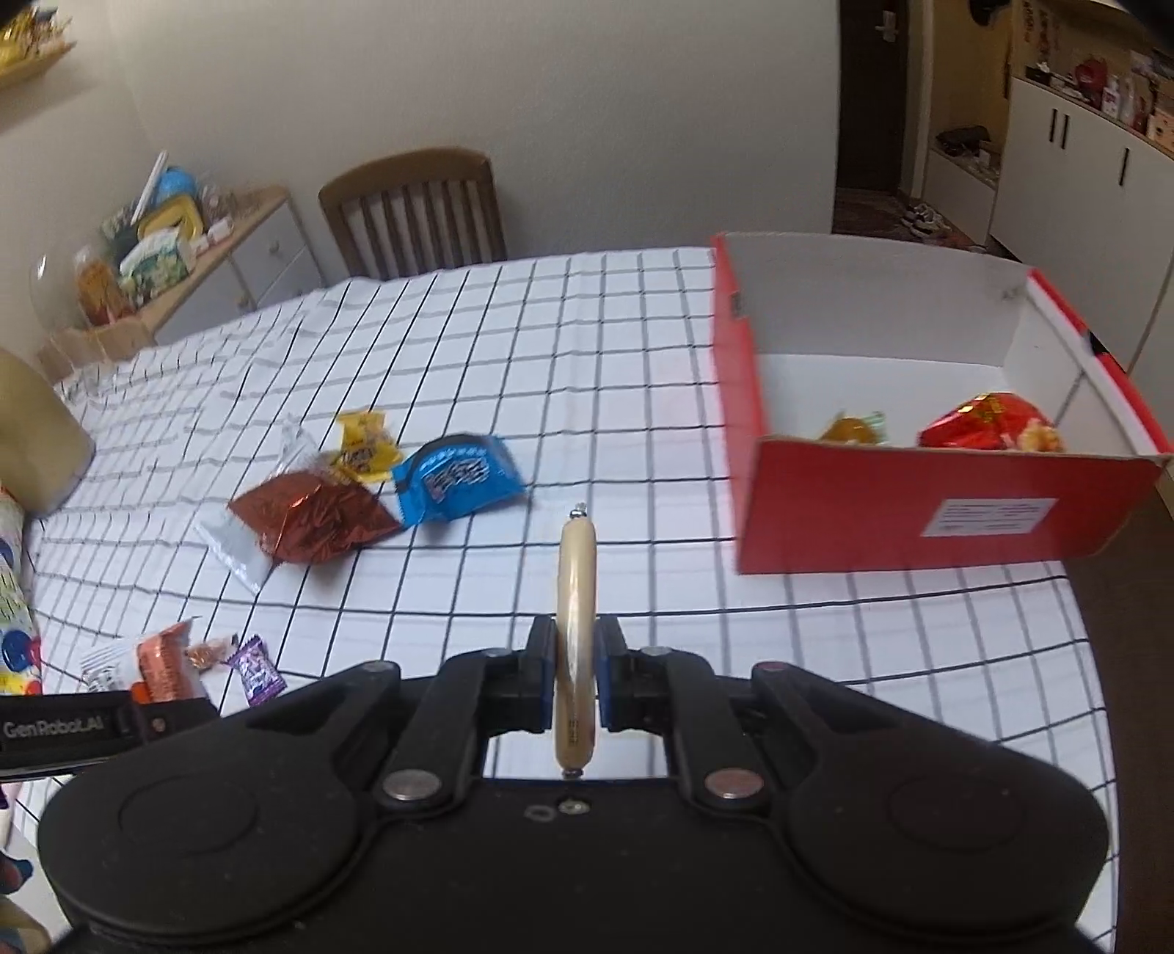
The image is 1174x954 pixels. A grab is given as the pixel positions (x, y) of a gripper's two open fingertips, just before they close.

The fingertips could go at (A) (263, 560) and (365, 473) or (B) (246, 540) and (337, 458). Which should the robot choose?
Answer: A

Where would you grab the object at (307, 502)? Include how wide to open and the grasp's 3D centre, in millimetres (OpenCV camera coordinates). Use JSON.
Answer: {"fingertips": [[258, 559], [360, 473]], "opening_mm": 90, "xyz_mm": [-172, 11, 324]}

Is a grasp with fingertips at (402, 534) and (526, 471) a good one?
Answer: Yes

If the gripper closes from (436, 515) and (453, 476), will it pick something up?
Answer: No

